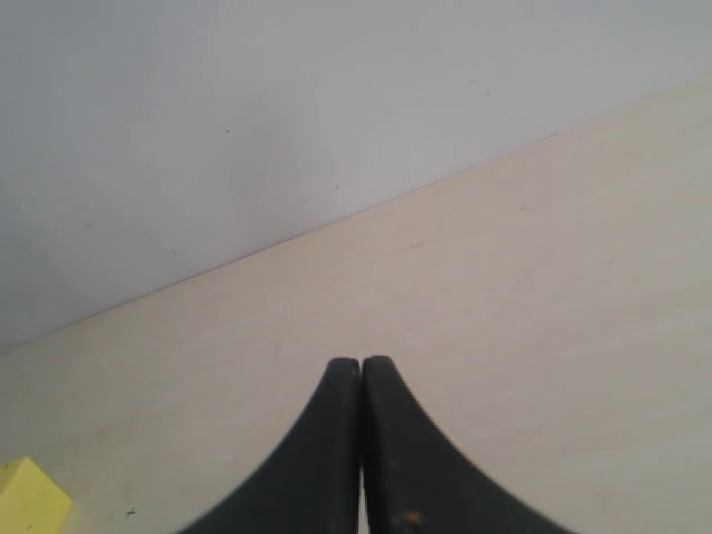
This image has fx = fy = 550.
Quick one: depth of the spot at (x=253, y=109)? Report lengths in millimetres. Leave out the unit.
632
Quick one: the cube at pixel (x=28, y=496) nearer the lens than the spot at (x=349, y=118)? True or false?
true
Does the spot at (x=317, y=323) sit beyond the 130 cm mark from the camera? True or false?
false
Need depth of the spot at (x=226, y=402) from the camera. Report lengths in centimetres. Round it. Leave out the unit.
47
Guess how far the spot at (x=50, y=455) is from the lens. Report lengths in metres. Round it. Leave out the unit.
0.51
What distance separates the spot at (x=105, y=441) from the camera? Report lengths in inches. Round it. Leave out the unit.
20
